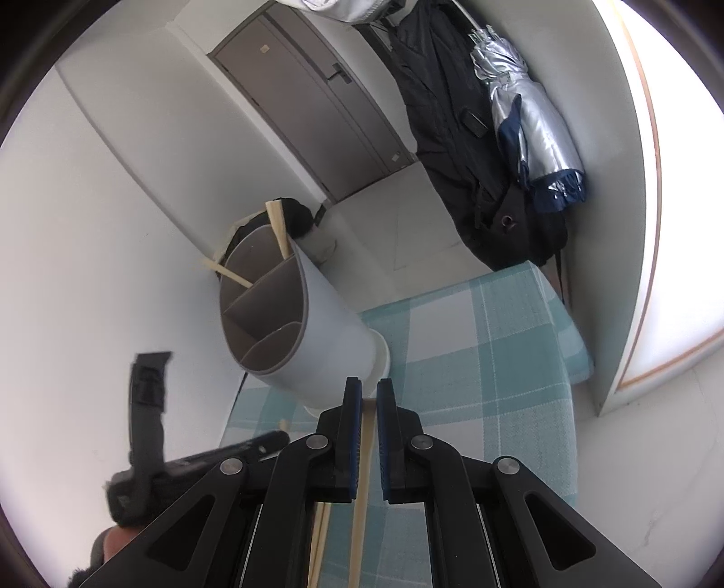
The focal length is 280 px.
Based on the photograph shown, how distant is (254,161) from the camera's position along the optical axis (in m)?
1.74

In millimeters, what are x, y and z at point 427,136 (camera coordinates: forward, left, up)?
(285, -70, 215)

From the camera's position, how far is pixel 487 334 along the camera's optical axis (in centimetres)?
24.1

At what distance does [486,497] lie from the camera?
0.06 metres

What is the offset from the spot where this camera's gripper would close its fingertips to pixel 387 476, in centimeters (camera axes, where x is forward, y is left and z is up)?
(-5.9, -0.4, -1.0)

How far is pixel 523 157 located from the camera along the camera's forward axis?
0.21 metres

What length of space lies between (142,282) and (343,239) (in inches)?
48.38

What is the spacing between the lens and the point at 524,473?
6.0cm

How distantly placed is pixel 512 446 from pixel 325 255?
5.274ft

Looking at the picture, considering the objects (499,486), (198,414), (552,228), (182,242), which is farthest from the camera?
(182,242)

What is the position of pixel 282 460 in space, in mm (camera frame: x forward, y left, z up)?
(69, 25, -42)

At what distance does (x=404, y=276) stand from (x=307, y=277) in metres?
0.95

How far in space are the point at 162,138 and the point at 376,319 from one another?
171.8 centimetres

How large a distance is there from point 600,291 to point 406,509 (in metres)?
0.37

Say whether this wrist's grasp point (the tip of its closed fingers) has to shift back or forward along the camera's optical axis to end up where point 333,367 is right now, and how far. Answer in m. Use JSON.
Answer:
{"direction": "forward", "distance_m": 0.100}

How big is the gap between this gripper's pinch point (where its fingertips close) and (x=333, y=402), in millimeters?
133

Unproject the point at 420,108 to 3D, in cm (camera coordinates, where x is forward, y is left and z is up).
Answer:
(25.6, -5.8, 23.9)

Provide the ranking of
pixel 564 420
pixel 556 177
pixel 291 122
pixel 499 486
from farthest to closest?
pixel 291 122
pixel 556 177
pixel 564 420
pixel 499 486

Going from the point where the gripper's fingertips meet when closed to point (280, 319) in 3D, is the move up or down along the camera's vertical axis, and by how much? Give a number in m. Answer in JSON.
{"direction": "up", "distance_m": 0.031}

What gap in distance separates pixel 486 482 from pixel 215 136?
2.16 m

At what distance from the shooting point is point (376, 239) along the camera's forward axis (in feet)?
4.92

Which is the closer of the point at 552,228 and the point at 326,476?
the point at 326,476

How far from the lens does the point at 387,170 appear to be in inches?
87.39

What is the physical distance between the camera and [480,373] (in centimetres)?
22.0

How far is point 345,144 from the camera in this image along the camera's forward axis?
205.8cm

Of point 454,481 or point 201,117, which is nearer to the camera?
point 454,481

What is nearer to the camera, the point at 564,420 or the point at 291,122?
the point at 564,420
